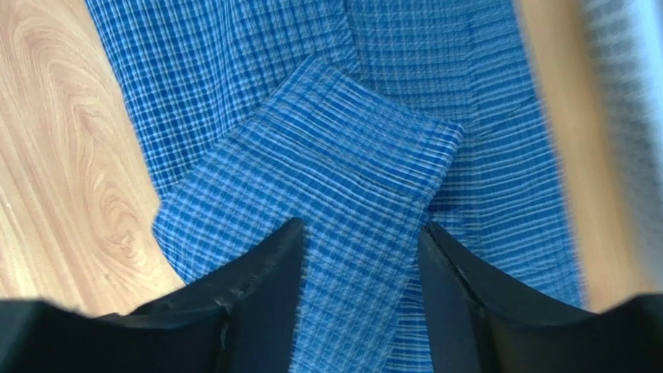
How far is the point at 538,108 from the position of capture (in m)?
0.27

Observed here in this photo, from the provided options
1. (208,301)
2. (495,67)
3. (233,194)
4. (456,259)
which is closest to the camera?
(208,301)

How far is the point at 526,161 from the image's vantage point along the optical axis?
0.897ft

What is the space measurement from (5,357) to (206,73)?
24.8 cm

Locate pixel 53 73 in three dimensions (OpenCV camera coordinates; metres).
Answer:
(-0.168, -0.069, 0.271)

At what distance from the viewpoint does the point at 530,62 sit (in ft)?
0.88

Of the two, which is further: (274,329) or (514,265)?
(514,265)

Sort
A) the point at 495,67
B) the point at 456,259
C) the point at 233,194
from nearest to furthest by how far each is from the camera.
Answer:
the point at 456,259 → the point at 233,194 → the point at 495,67

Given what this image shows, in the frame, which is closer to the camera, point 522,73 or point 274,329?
point 274,329

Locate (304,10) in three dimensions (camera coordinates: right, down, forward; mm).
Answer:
(-15, -101, 246)

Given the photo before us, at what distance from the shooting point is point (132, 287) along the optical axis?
0.961 ft

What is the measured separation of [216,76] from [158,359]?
0.757 feet

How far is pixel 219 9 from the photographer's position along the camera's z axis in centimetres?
25.6

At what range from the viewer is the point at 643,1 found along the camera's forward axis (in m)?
0.17

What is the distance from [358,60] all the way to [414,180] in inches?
3.48

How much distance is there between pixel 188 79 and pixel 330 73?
0.293 feet

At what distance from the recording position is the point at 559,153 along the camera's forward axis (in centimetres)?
28.1

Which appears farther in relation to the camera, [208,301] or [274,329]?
[274,329]

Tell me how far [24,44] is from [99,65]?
4.4 cm

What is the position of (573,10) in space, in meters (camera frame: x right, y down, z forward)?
(0.156, -0.114, 0.266)

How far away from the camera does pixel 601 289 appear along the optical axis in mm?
297

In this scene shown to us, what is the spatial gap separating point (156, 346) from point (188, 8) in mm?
254

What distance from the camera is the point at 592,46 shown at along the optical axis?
0.826ft
